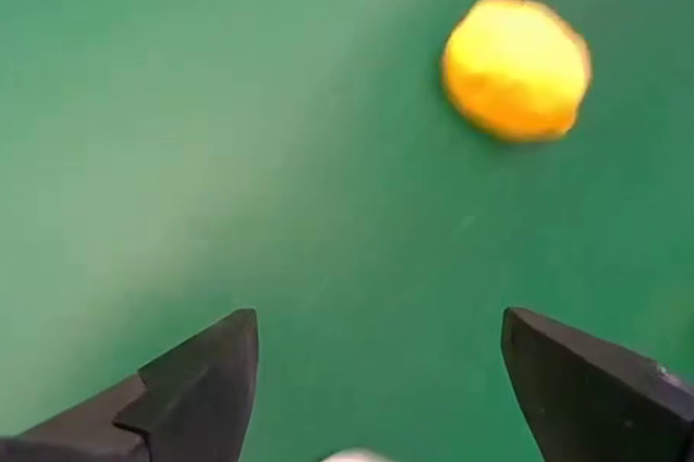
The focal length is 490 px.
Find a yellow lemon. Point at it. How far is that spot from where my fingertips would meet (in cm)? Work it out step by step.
Where the fingertips would meet: pixel (379, 337), depth ≈ 11.0 cm
Yellow lemon: pixel (517, 53), depth ≈ 20.6 cm
Ahead = object depth − fingertip depth = 20.6 − 11.0 = 9.6 cm
Right of the fingertips ≈ 6.7 cm
Down from the fingertips ≈ -10.2 cm
Distance = √(ahead² + right² + down²) = √(9.6² + 6.7² + (-10.2)²) = 15.5 cm
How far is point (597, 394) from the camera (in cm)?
7.3
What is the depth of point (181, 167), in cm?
19.7
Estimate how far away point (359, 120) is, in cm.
22.4
